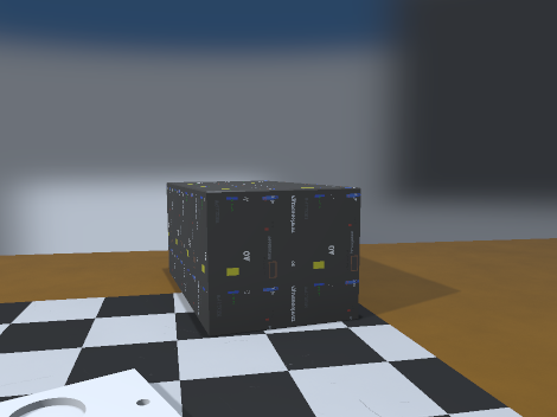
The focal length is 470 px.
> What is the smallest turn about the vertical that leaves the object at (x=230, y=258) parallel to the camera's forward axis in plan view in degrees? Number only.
21
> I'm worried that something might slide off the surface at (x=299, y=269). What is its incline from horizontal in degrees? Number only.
90
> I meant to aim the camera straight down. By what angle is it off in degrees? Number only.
85
